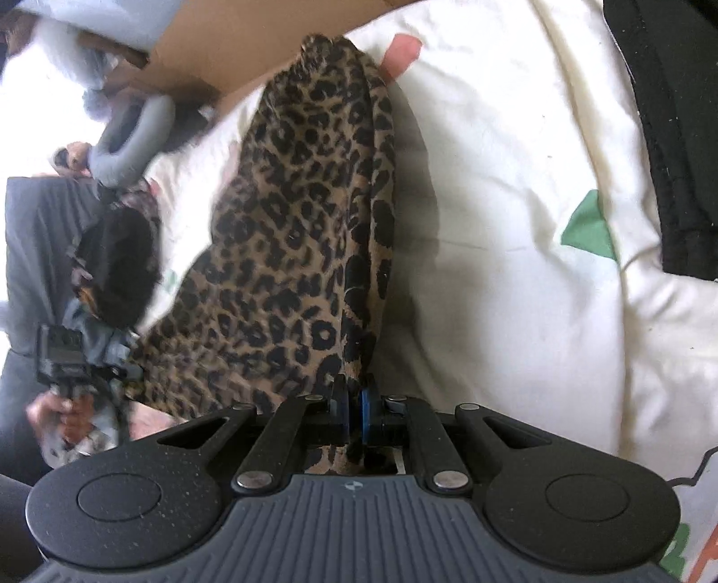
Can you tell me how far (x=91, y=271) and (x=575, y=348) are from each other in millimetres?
770

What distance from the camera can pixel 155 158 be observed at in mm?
589

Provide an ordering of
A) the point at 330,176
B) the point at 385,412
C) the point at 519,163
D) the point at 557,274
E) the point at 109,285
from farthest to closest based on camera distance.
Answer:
the point at 109,285 > the point at 330,176 > the point at 519,163 > the point at 557,274 > the point at 385,412

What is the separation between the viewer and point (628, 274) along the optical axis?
114mm

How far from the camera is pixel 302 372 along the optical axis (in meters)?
0.214

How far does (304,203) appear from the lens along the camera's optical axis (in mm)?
256

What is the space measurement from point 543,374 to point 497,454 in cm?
9.1

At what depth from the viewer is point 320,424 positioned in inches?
3.46

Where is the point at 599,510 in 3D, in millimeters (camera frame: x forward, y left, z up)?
(40, -44, -37)

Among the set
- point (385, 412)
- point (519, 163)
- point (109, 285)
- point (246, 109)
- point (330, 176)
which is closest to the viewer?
point (385, 412)

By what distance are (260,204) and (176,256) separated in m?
0.315

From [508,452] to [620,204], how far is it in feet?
0.438

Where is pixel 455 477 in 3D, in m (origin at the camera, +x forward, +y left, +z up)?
(0.056, -0.019, -0.033)

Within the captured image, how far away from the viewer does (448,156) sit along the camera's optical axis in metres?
0.194

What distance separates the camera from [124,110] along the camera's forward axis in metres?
0.602

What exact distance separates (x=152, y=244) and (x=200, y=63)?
0.384 metres

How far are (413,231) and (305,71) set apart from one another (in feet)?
0.700

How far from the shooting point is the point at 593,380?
11.6 centimetres

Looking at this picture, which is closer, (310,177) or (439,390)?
(439,390)

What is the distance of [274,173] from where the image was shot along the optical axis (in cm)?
26.6

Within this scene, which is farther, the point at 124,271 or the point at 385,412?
the point at 124,271

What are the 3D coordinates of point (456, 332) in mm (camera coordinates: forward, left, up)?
(169, -52, -15)

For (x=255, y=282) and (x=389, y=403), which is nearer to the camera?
(x=389, y=403)
